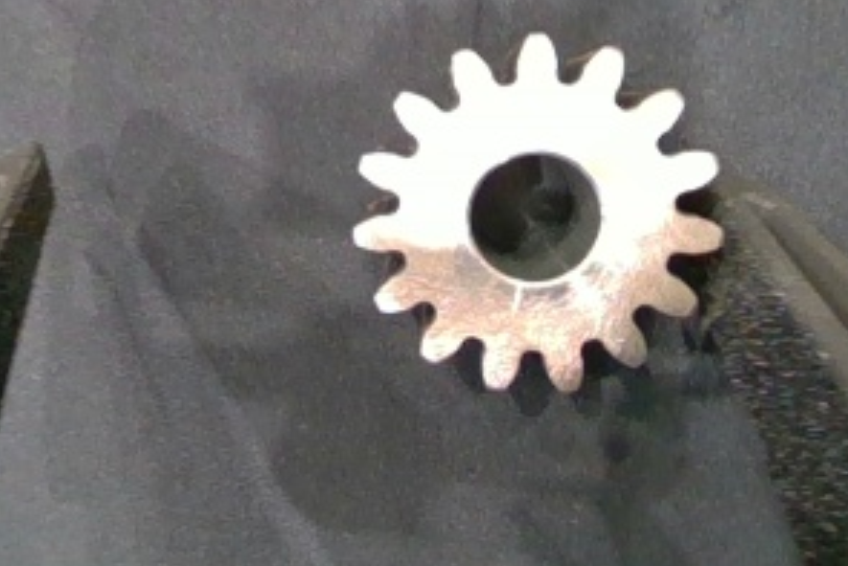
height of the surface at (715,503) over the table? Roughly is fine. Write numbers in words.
Zero inches

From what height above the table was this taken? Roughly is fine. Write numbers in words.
Five inches

